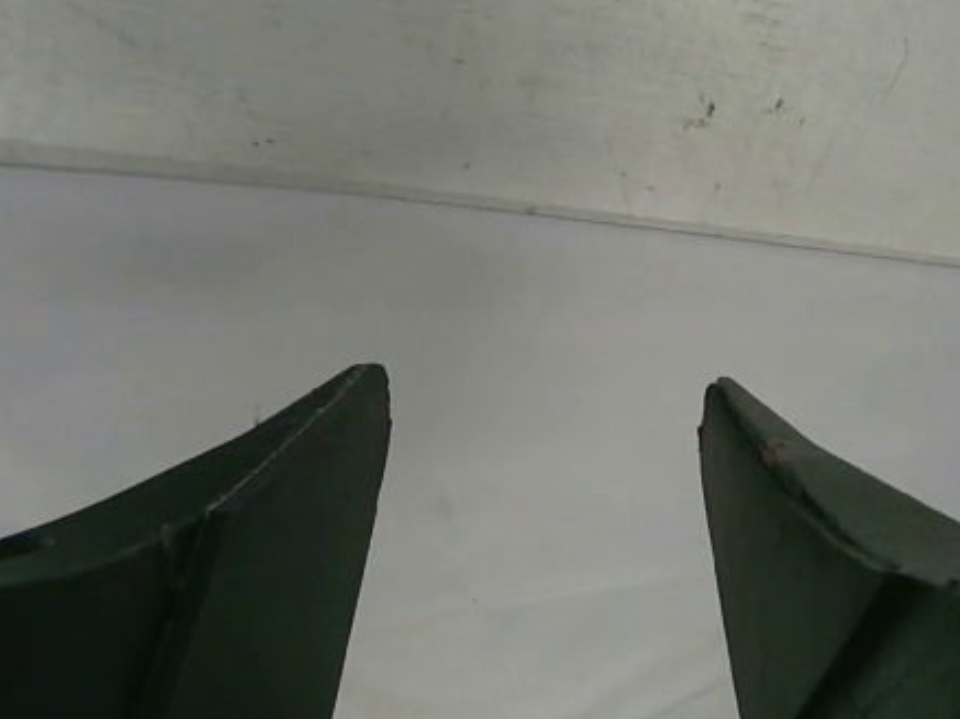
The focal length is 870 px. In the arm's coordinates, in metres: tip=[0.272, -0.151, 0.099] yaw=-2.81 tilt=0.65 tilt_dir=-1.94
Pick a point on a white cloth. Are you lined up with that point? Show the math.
White cloth: at (80, 332)
Spot straight below the gripper: (406, 240)
Offset right in the image ≈ -0.077 m
Offset up in the image ≈ -0.012 m
Image right, in the arm's axes = (cos(yaw), sin(yaw)) = (cos(-2.81), sin(-2.81)) = (-0.946, -0.326)
Image up, in the arm's axes = (-sin(yaw), cos(yaw)) = (0.326, -0.946)
Move = offset right * image right + offset up * image up = -0.077 * (-0.946, -0.326) + (-0.012) * (0.326, -0.946) = (0.069, 0.036) m
New position = tip + move = (0.272, -0.151) + (0.069, 0.036) = (0.341, -0.115) m
Length of the move = sqrt(0.069^2 + 0.036^2) = 0.078 m
Lined up (within 0.02 m)? 0.078 >= 0.02, so no
